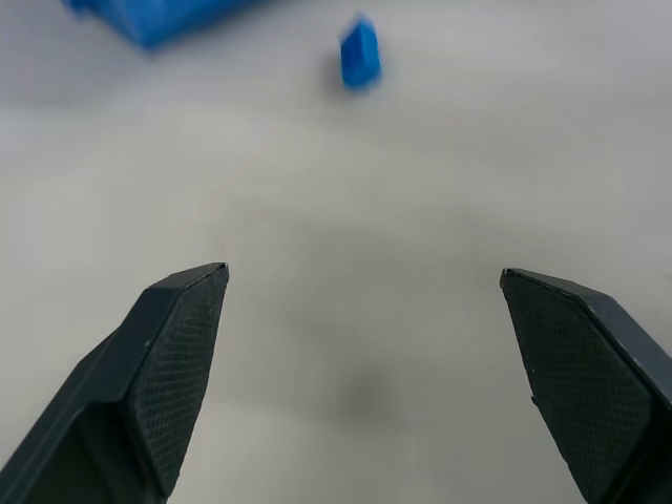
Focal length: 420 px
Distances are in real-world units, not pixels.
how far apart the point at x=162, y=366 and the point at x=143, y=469 1.6 cm
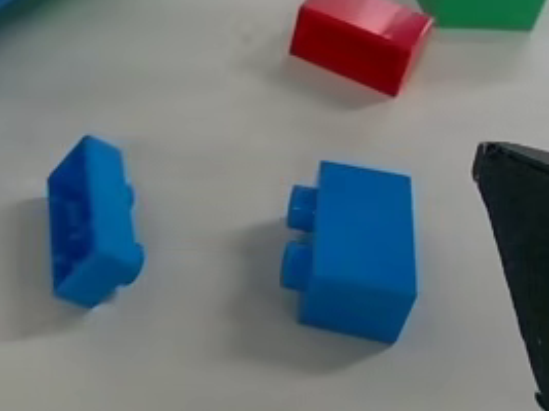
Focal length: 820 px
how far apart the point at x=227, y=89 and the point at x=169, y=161 3.2 cm
